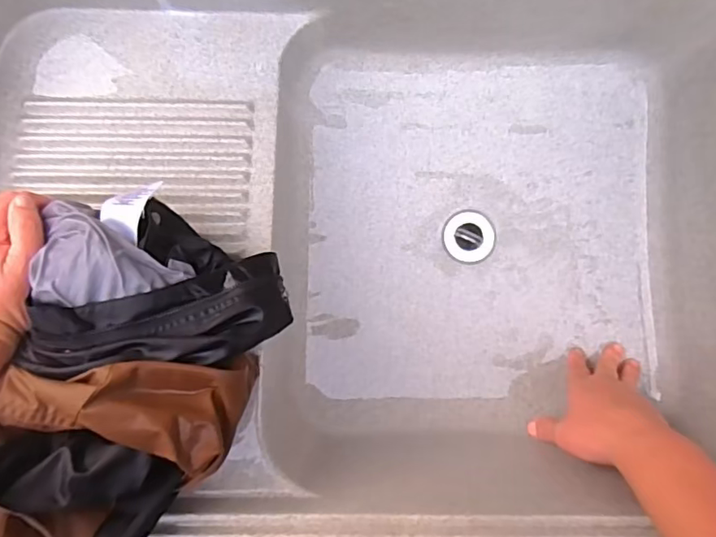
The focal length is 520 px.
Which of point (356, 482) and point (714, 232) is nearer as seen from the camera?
point (356, 482)

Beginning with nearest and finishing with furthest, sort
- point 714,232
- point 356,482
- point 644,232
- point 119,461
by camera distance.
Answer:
point 119,461 → point 356,482 → point 714,232 → point 644,232

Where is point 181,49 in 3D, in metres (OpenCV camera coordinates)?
(-0.177, -0.219, 0.498)

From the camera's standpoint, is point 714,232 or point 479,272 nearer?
point 714,232

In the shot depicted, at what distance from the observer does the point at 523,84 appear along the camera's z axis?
0.61m

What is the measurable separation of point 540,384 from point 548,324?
68 mm

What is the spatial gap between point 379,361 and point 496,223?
0.701 feet

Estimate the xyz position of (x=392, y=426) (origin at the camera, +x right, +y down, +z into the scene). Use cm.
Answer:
(3.6, 16.6, 58.9)

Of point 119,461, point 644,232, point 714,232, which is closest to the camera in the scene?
point 119,461

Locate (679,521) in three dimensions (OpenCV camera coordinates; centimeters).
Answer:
(22.1, 17.1, 39.0)

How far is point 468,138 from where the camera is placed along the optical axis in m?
0.62

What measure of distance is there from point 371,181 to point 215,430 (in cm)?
34.2

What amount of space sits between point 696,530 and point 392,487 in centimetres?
21.9

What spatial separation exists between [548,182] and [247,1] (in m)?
0.40

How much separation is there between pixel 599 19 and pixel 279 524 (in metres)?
0.57

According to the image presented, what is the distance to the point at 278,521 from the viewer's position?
16.99 inches

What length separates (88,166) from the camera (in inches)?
19.01

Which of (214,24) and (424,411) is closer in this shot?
(214,24)

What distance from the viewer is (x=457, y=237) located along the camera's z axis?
0.63 m

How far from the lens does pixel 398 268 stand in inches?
24.80

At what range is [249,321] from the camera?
15.99 inches

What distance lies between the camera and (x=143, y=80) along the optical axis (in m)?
0.50

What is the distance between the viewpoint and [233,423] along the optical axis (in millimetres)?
413
